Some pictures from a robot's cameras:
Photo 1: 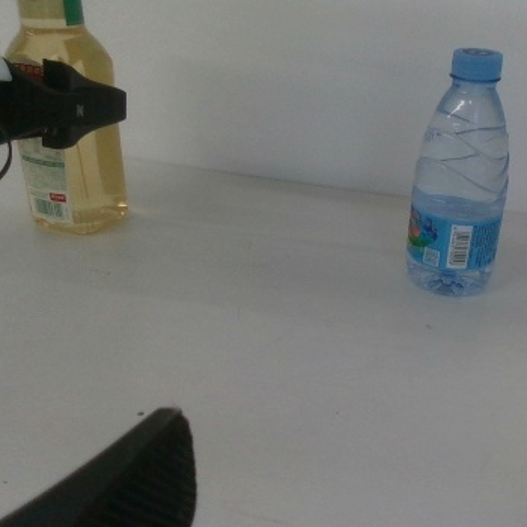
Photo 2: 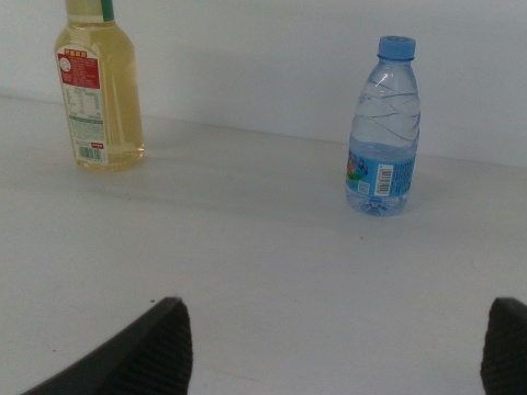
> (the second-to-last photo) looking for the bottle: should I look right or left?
right
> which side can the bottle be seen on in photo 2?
right
